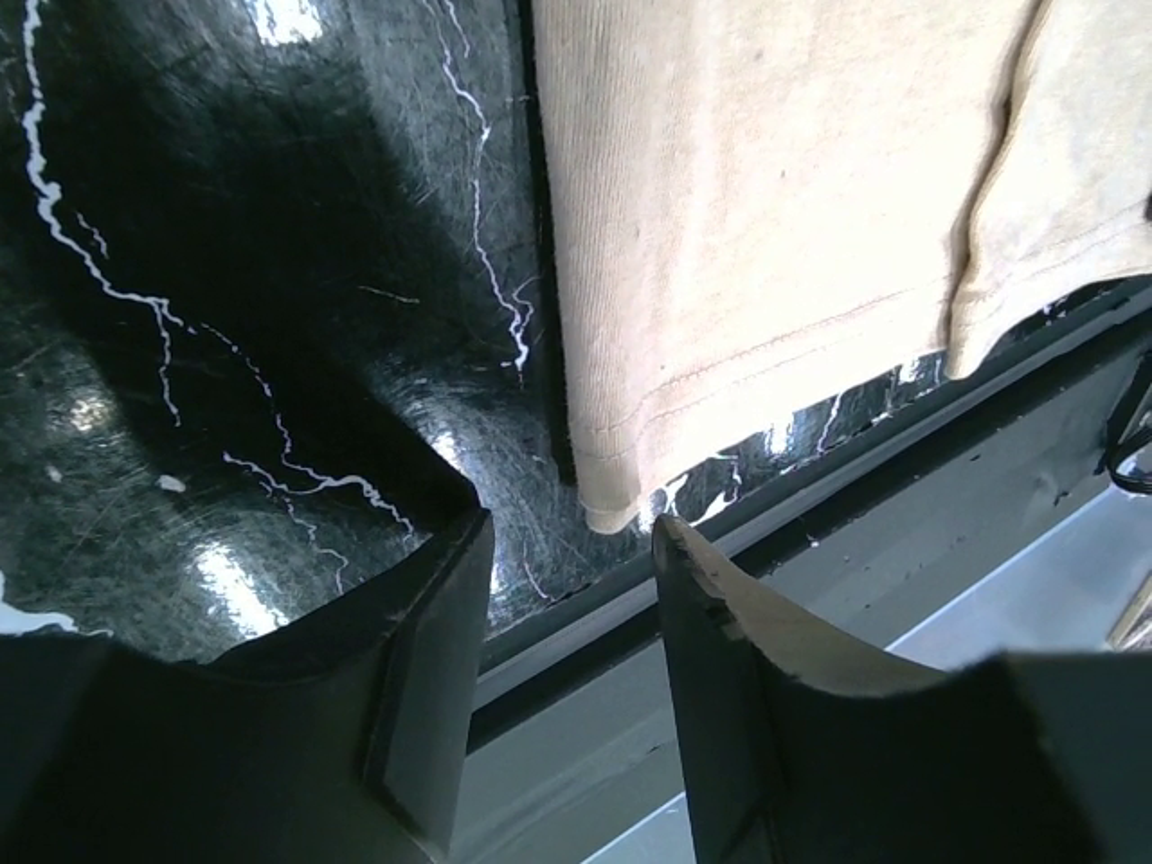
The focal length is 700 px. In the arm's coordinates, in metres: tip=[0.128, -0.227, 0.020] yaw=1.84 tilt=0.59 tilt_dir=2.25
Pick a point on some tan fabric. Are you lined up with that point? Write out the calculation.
Tan fabric: at (765, 162)
Spot straight below the gripper: (541, 496)
Offset right in the image ≈ 0.046 m
Offset up in the image ≈ 0.068 m
Image right, in the arm's axes = (cos(yaw), sin(yaw)) = (cos(1.84), sin(1.84)) = (-0.266, 0.964)
Image up, in the arm's axes = (-sin(yaw), cos(yaw)) = (-0.964, -0.266)
Move = offset right · image right + offset up · image up = 0.046 · (-0.266, 0.964) + 0.068 · (-0.964, -0.266) = (-0.078, 0.026) m
Target = tip + move = (0.128, -0.227) + (-0.078, 0.026) = (0.050, -0.201) m
Distance to move = √((-0.078)² + 0.026²) = 0.082 m
Lined up (within 0.02 m)? 0.082 ≥ 0.02, so no
